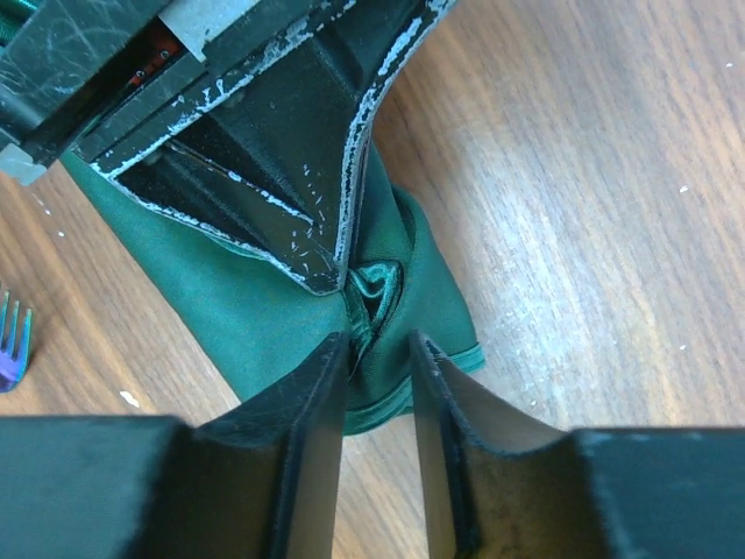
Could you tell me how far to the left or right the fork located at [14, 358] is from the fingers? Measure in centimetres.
15.5 centimetres to the left

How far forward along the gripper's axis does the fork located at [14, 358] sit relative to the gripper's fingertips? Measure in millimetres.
~18 millimetres

